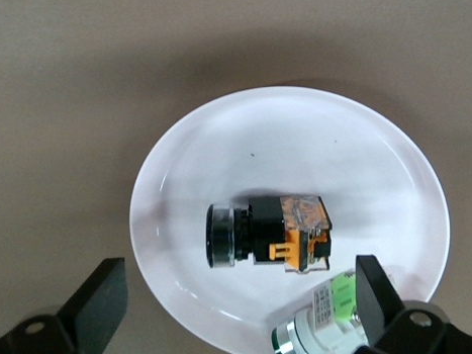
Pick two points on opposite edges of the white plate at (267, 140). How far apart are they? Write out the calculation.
Physical size ≈ 18.2 cm
Edge pixels: (142, 271), (424, 158)
Size in pixels = √((424 - 142)² + (271 - 158)²) = 304 px
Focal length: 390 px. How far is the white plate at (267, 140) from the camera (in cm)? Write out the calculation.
Depth = focal length · physical size / size in pixels = 390 · 18.2 / 304 = 23.3 cm
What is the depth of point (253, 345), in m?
0.26
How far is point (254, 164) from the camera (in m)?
0.23
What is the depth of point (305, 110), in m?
0.22
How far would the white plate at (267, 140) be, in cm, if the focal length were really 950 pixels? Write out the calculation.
Depth = focal length · physical size / size in pixels = 950 · 18.2 / 304 = 56.9 cm
